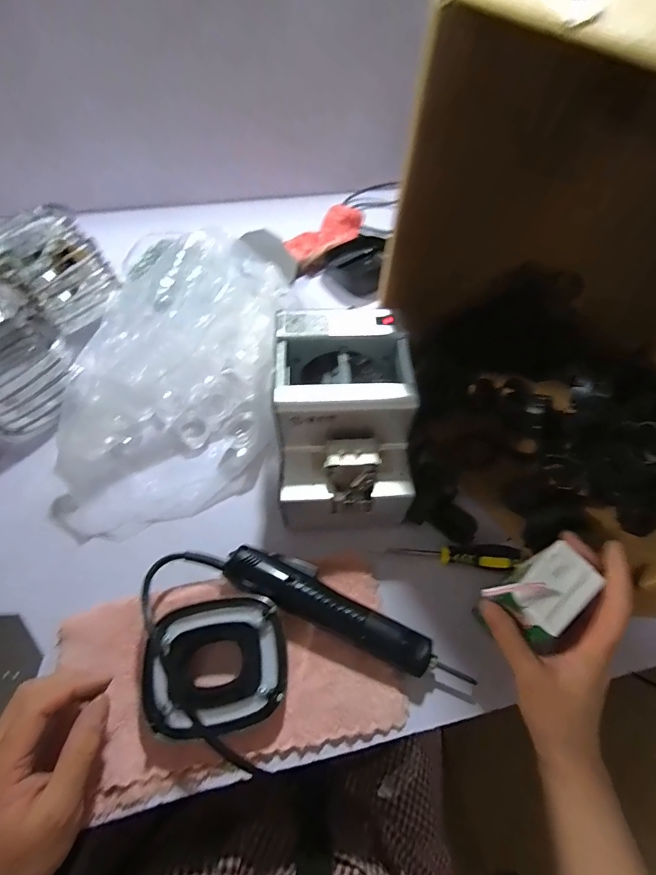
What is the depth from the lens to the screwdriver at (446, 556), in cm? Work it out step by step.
Opposite edges: (389, 553), (525, 553)
Physical size across the view ≈ 13.9 cm
Apparent size = 525 - 389 = 136 px
Focal length ≈ 400 px
Distance from the camera = focal length · physical size / apparent size = 400 · 13.9 / 136 = 40.9 cm
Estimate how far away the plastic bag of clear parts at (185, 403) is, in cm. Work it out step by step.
Opposite edges: (210, 232), (118, 539)
Physical size across the view ≈ 38.3 cm
Apparent size = √((210 - 118)² + (539 - 232)²) = 320 px
Distance from the camera = focal length · physical size / apparent size = 400 · 38.3 / 320 = 47.9 cm
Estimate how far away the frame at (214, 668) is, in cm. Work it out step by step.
Opposite edges: (141, 668), (287, 668)
Physical size across the view ≈ 12.4 cm
Apparent size = 287 - 141 = 146 px
Distance from the camera = focal length · physical size / apparent size = 400 · 12.4 / 146 = 34.0 cm
